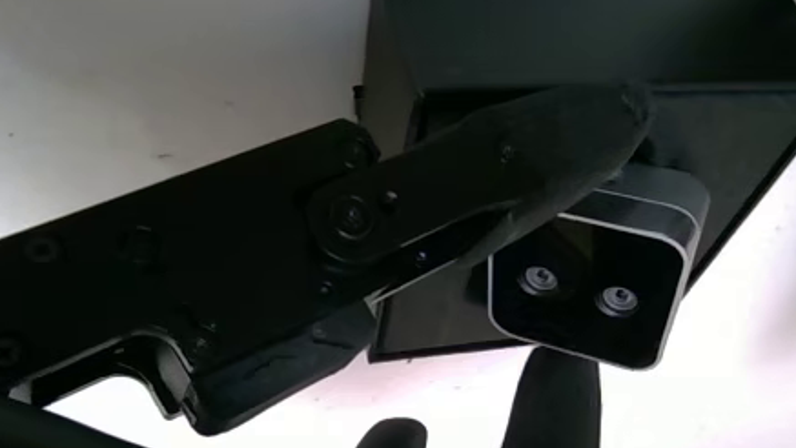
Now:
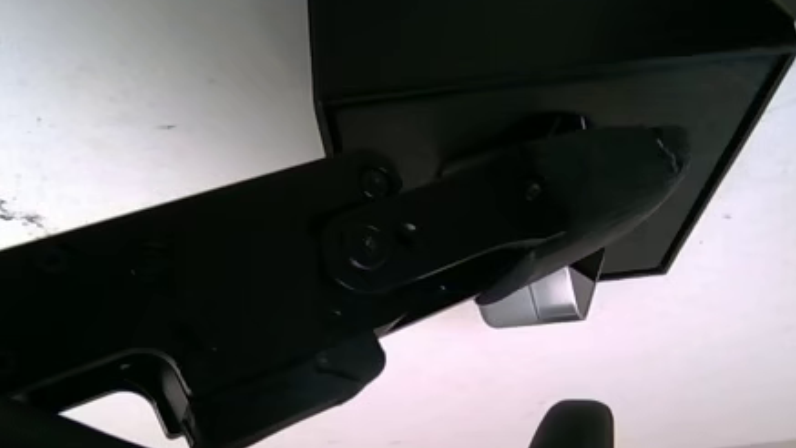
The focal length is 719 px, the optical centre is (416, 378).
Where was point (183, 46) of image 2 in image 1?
[208, 59]
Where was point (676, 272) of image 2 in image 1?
hidden
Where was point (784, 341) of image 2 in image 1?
[688, 427]
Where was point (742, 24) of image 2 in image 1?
out of view
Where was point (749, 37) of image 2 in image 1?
out of view
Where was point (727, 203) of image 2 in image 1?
hidden
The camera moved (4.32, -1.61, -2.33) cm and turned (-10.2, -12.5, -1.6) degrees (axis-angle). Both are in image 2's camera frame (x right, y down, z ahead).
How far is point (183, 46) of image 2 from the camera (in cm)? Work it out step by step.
Match in image 1: (208, 59)
Lens distortion: small
Without the rotation = (208, 59) rotated by (10.2, 12.5, 1.6) degrees = (370, -97)
Disparity in x = 370 - 183 = 187 px
Pixels from centre = 370 - 416 = -46 px
Depth = (focal length * move right - pixels from centre * move ahead) / disparity = (719 * 4.32 - (-46) * (-2.33)) / 187 = (3106.08 - 107.18) / 187 = 2998.9 / 187 = 16.0 cm
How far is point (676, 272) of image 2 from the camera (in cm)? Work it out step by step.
Match in image 1: hidden, so can't triangulate
Depth ≈ 30.3 cm
